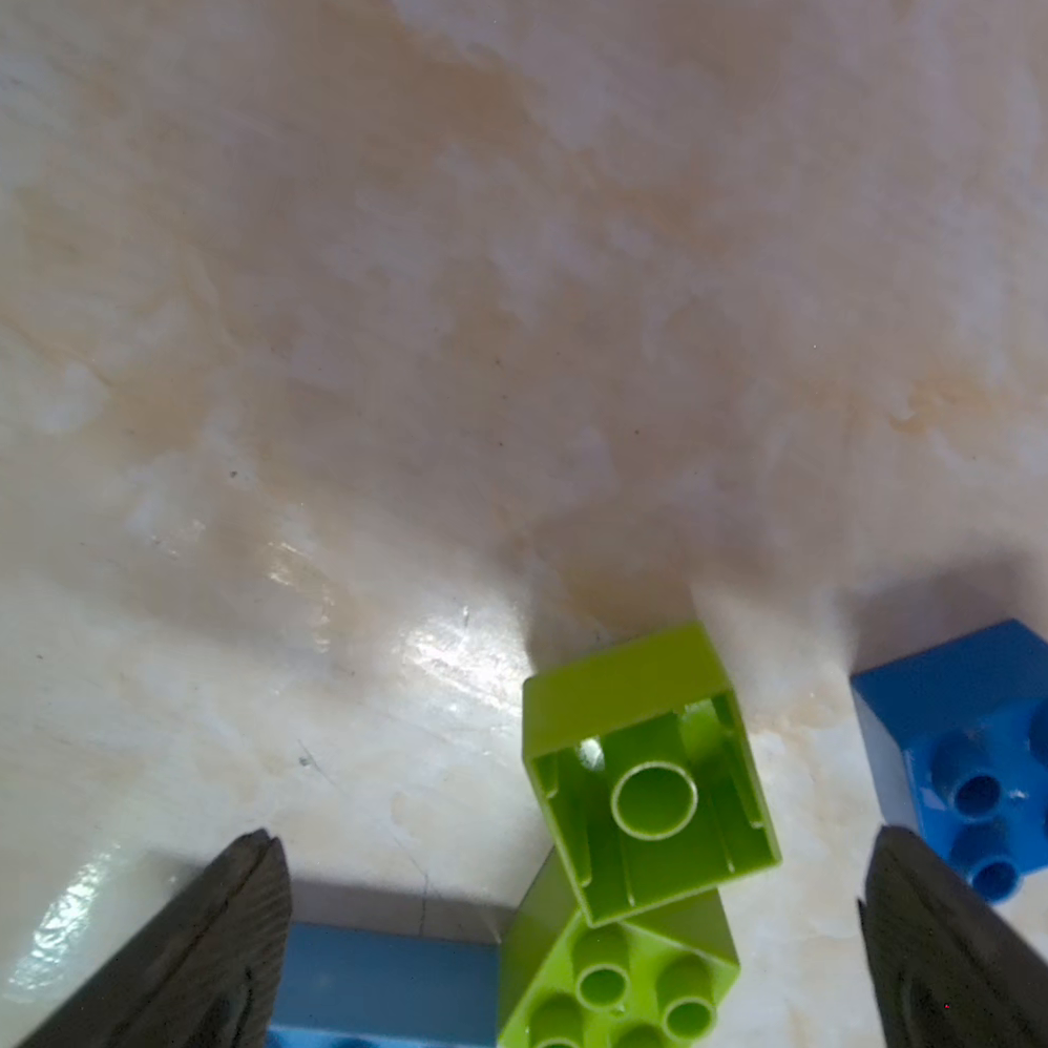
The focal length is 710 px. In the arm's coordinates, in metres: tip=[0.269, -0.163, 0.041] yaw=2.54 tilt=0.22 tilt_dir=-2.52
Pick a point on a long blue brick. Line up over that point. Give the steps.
Long blue brick: pixel (379, 1043)
Going straight down, the gripper lands at: (559, 821)
Offset right in the picture: about -0.031 m
Offset up in the picture: about -0.045 m
Picture right, in the arm's axes = (cos(yaw), sin(yaw)) = (cos(2.54), sin(2.54)) = (-0.824, 0.566)
Picture up, in the arm's axes = (-sin(yaw), cos(yaw)) = (-0.566, -0.824)
Move = offset right * picture right + offset up * picture up = -0.031 * (-0.824, 0.566) + (-0.045) * (-0.566, -0.824) = (0.051, 0.020) m
Goal = tip + move = (0.269, -0.163) + (0.051, 0.020) = (0.320, -0.143) m
Length of the move = sqrt(0.051^2 + 0.020^2) = 0.055 m
Lined up before moving (within 0.02 m)? 0.055 >= 0.02, so no
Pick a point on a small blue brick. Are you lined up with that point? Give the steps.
Small blue brick: pixel (990, 756)
Going straight down, the gripper lands at: (559, 821)
Offset right in the picture: about 0.068 m
Offset up in the picture: about 0.004 m
Picture right, in the arm's axes = (cos(yaw), sin(yaw)) = (cos(2.54), sin(2.54)) = (-0.824, 0.566)
Picture up, in the arm's axes = (-sin(yaw), cos(yaw)) = (-0.566, -0.824)
Move = offset right * picture right + offset up * picture up = 0.068 * (-0.824, 0.566) + 0.004 * (-0.566, -0.824) = (-0.058, 0.035) m
Goal = tip + move = (0.269, -0.163) + (-0.058, 0.035) = (0.211, -0.128) m
Length of the move = sqrt((-0.058)^2 + 0.035^2) = 0.068 m
Lined up (within 0.02 m)? 0.068 >= 0.02, so no
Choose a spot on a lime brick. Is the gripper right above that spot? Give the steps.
Lime brick: pixel (651, 781)
Going straight down, the gripper lands at: (559, 821)
Offset right in the picture: about 0.015 m
Offset up in the picture: about 0.001 m
Picture right, in the arm's axes = (cos(yaw), sin(yaw)) = (cos(2.54), sin(2.54)) = (-0.824, 0.566)
Picture up, in the arm's axes = (-sin(yaw), cos(yaw)) = (-0.566, -0.824)
Move = offset right * picture right + offset up * picture up = 0.015 * (-0.824, 0.566) + 0.001 * (-0.566, -0.824) = (-0.013, 0.008) m
Goal = tip + move = (0.269, -0.163) + (-0.013, 0.008) = (0.256, -0.155) m
Length of the move = sqrt((-0.013)^2 + 0.008^2) = 0.015 m
Lined up (within 0.02 m)? 0.015 < 0.02, so yes
